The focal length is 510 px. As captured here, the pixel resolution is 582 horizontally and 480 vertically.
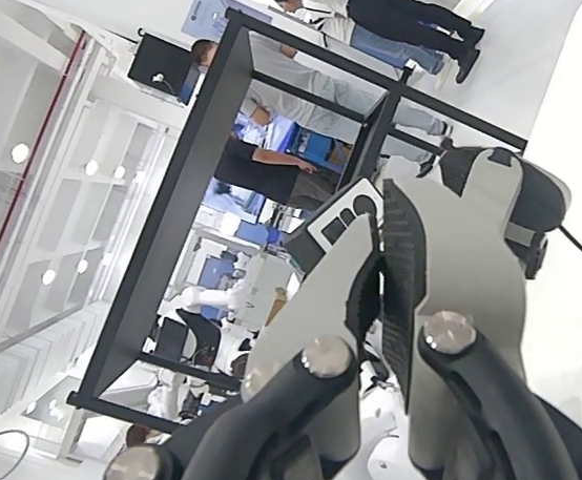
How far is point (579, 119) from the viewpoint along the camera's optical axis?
474 millimetres

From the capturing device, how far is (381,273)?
0.111m

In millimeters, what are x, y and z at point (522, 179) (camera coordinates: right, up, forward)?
(97, 26, 201)

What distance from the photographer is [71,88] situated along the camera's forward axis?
4.405 m

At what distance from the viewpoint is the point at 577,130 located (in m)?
0.472

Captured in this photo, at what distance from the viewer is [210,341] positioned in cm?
224.2

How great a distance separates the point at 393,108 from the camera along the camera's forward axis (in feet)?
3.027

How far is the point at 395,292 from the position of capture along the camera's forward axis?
0.347 ft

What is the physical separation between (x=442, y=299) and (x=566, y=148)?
19.15 inches

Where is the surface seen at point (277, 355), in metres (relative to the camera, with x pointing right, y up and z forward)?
(-0.002, -0.019, 0.092)

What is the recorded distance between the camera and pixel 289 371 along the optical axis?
0.083m

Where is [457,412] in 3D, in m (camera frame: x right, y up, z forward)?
(0.025, -0.026, 0.076)

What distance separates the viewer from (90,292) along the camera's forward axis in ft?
19.171
